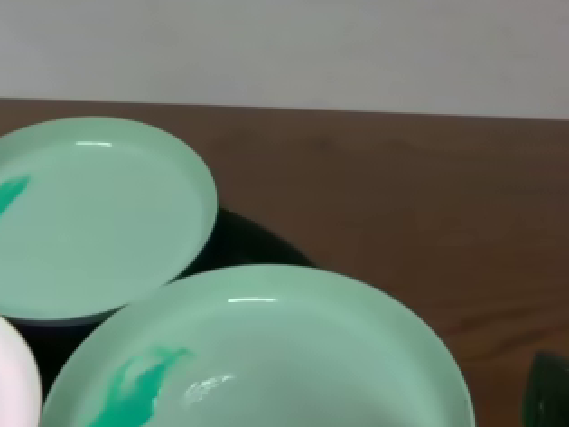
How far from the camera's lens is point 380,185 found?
484 mm

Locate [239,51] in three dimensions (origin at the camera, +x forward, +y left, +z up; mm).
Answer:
(557, 44, 156)

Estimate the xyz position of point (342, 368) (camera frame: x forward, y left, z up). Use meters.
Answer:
(0.298, -0.028, -0.076)

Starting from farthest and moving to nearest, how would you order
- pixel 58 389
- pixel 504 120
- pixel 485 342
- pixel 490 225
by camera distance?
pixel 504 120 > pixel 490 225 > pixel 485 342 > pixel 58 389

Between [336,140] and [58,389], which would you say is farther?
[336,140]

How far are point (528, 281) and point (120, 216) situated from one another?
0.267 meters

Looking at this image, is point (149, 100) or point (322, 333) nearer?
point (322, 333)

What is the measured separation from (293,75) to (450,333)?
1.035ft

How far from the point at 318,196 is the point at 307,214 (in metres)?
0.027

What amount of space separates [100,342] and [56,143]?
7.54 inches

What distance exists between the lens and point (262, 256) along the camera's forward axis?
0.368m

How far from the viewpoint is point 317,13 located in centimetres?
54.1

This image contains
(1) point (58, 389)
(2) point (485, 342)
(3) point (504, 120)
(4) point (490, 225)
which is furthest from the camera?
(3) point (504, 120)

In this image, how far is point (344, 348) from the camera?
306 mm

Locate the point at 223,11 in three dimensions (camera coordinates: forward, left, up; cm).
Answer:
(53.5, 5.8, 18.8)

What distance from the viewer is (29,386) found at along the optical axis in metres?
0.261

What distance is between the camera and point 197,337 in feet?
1.005

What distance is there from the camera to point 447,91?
0.591m

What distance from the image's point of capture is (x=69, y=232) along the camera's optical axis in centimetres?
36.8

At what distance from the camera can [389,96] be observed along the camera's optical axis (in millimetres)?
591

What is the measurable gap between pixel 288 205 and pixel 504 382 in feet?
0.634

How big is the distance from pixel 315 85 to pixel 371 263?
243 mm

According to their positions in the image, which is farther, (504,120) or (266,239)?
(504,120)
